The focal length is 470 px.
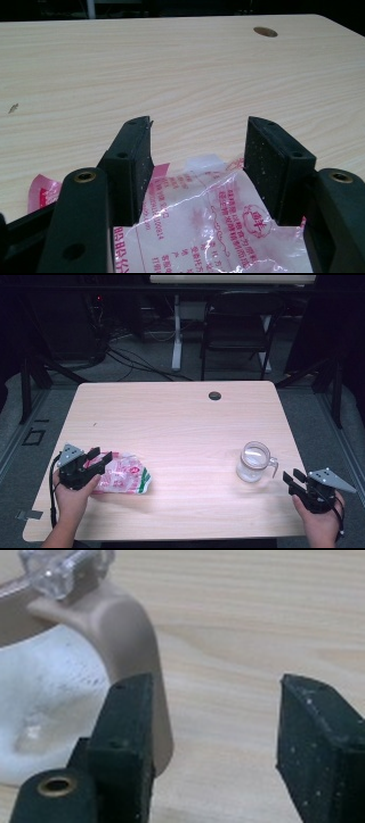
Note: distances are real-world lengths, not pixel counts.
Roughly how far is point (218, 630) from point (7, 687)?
0.133m

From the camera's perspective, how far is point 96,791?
0.233 feet

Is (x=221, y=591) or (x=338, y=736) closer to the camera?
(x=338, y=736)

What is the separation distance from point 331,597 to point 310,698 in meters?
0.191

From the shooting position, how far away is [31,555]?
0.117 m

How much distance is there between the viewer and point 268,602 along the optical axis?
0.262 metres

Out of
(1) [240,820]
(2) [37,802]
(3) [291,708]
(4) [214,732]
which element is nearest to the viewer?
(2) [37,802]

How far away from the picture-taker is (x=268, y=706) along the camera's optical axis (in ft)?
0.697

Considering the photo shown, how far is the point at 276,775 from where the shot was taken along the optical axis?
0.189 m

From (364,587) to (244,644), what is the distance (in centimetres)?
8.6

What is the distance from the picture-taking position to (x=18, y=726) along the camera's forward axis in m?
0.155

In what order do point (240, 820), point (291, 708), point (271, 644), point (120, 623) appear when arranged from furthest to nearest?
1. point (271, 644)
2. point (240, 820)
3. point (120, 623)
4. point (291, 708)

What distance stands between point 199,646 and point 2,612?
5.14 inches

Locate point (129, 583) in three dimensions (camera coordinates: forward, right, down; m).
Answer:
(0.280, -0.032, -0.063)

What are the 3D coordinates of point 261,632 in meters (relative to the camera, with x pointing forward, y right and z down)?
(0.246, 0.042, -0.029)

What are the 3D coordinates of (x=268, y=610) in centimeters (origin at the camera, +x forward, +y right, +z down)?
(25.8, 4.7, -4.2)

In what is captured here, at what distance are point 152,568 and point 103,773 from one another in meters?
0.235

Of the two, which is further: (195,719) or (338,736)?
(195,719)

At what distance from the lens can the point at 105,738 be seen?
2.96 inches

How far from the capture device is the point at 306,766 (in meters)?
0.086

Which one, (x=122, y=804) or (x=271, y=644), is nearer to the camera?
(x=122, y=804)

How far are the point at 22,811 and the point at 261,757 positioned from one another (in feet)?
0.468

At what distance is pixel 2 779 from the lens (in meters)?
0.184
